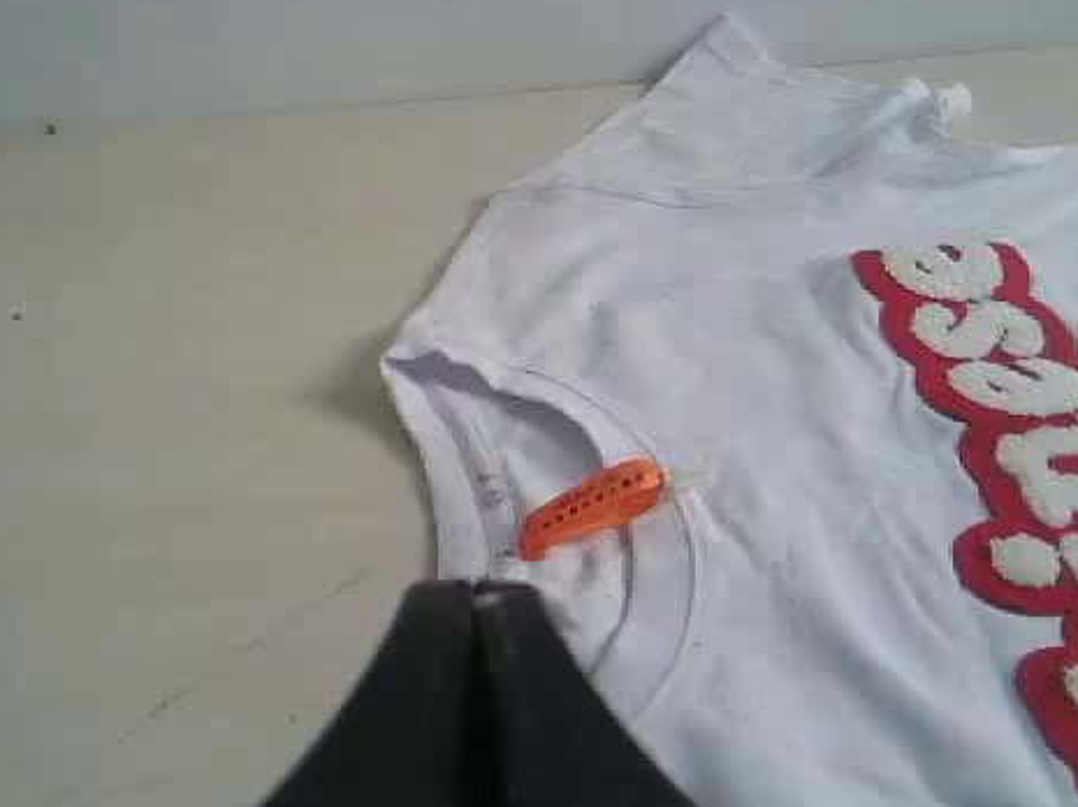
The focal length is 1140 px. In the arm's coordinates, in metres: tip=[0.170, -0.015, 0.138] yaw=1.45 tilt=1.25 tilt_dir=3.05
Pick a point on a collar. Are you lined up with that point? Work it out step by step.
Collar: pixel (661, 580)
Spot straight below the gripper: below the image
Gap right in the image ≈ 0.044 m
Gap up in the image ≈ 0.155 m
Image right, in the arm's axes = (cos(yaw), sin(yaw)) = (cos(1.45), sin(1.45)) = (0.121, 0.993)
Image up, in the arm's axes = (-sin(yaw), cos(yaw)) = (-0.993, 0.121)
Move = gap right · image right + gap up · image up = 0.044 · (0.121, 0.993) + 0.155 · (-0.993, 0.121) = (-0.149, 0.062) m
Target = tip + move = (0.170, -0.015) + (-0.149, 0.062) = (0.021, 0.047) m
Length of the move = √((-0.149)² + 0.062²) = 0.161 m
Lined up (within 0.02 m)? 0.161 ≥ 0.02, so no
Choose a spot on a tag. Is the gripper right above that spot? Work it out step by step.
Tag: pixel (592, 509)
Spot straight below the gripper: below the image
Gap right in the image ≈ 0.025 m
Gap up in the image ≈ 0.176 m
Image right, in the arm's axes = (cos(yaw), sin(yaw)) = (cos(1.45), sin(1.45)) = (0.121, 0.993)
Image up, in the arm's axes = (-sin(yaw), cos(yaw)) = (-0.993, 0.121)
Move = gap right · image right + gap up · image up = 0.025 · (0.121, 0.993) + 0.176 · (-0.993, 0.121) = (-0.172, 0.046) m
Target = tip + move = (0.170, -0.015) + (-0.172, 0.046) = (-0.002, 0.031) m
Length of the move = √((-0.172)² + 0.046²) = 0.178 m
Lined up (within 0.02 m)? 0.178 ≥ 0.02, so no
